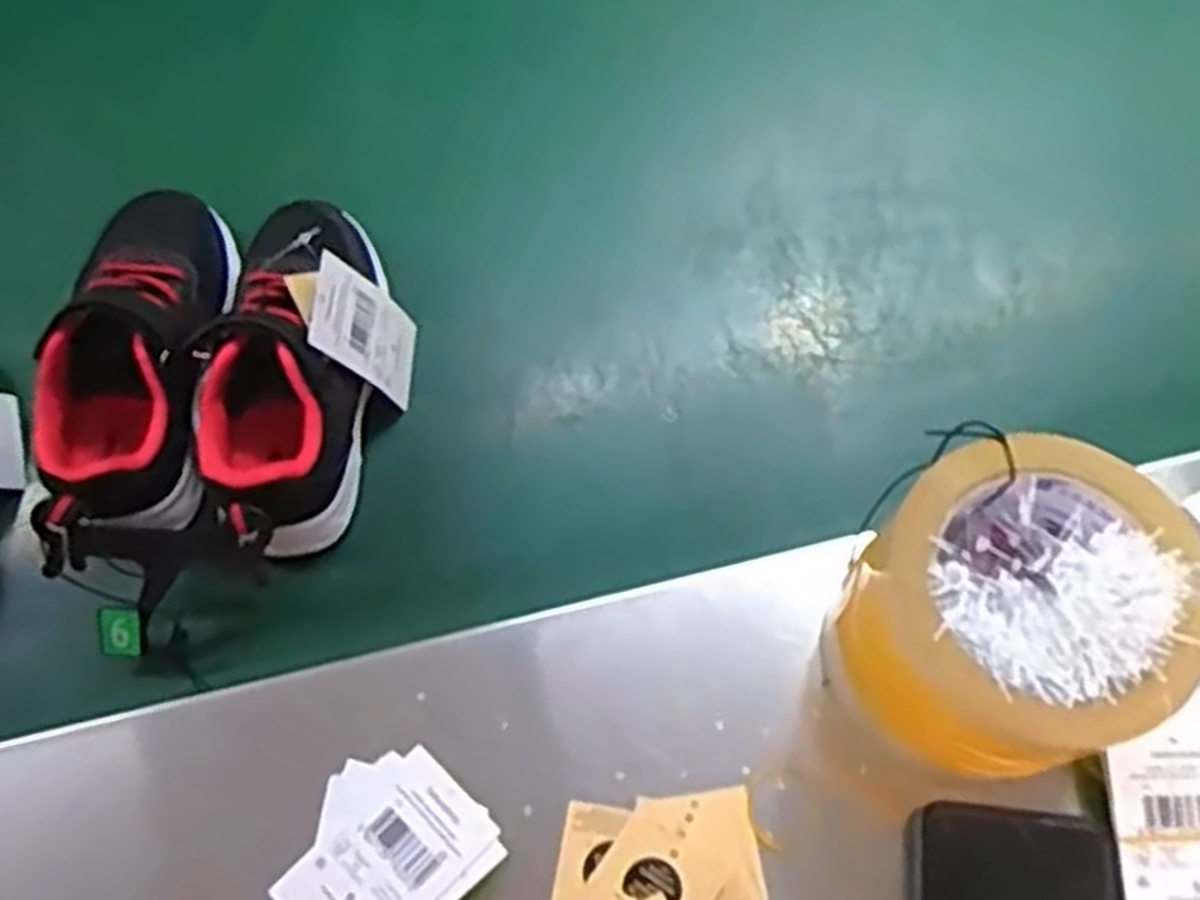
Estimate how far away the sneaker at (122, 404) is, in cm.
50.6
